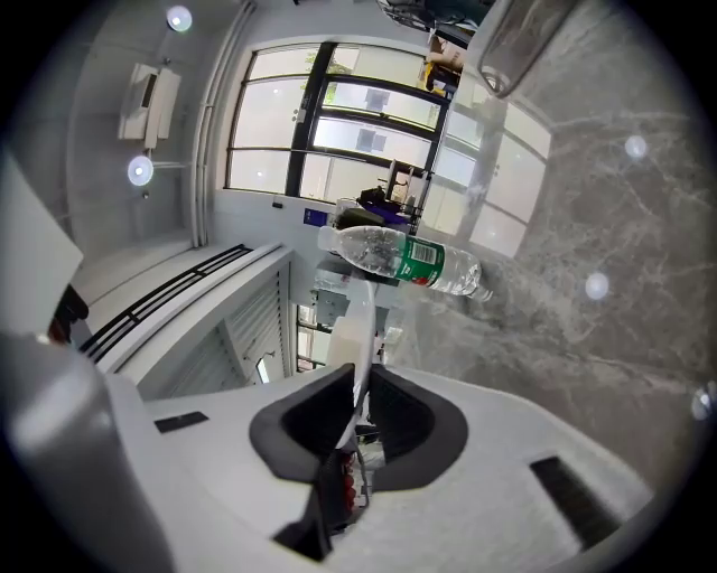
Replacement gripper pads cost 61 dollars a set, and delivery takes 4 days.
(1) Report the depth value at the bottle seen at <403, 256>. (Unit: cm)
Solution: 20.6 cm
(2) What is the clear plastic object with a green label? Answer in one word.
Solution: Bottle
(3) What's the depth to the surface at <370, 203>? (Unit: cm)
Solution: 280.1 cm
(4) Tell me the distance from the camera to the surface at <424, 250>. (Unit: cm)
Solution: 20.6 cm
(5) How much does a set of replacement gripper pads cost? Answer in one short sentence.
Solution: A set costs 61 dollars.
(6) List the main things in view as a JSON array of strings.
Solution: ["plastic bottle", "window", "marble-patterned surface", "ceiling lights", "gripper"]
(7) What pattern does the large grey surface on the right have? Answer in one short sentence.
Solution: It has a marble pattern with pale veins.
